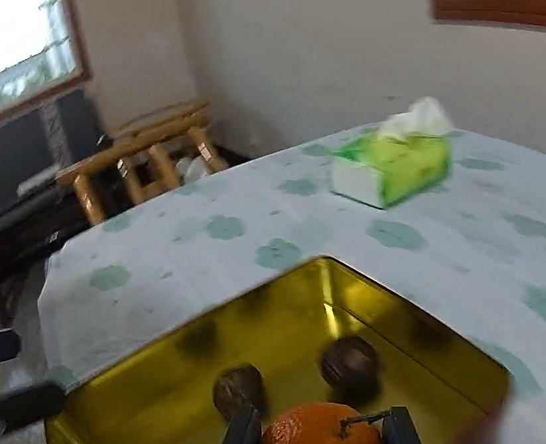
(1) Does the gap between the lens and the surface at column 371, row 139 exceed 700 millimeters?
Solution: No
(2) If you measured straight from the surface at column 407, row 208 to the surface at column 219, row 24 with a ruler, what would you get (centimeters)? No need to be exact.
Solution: 202 centimeters
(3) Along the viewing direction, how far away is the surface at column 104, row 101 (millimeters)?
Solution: 2564 millimeters
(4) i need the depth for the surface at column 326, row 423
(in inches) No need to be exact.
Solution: 4 inches
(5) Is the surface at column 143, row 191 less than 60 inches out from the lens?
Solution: Yes
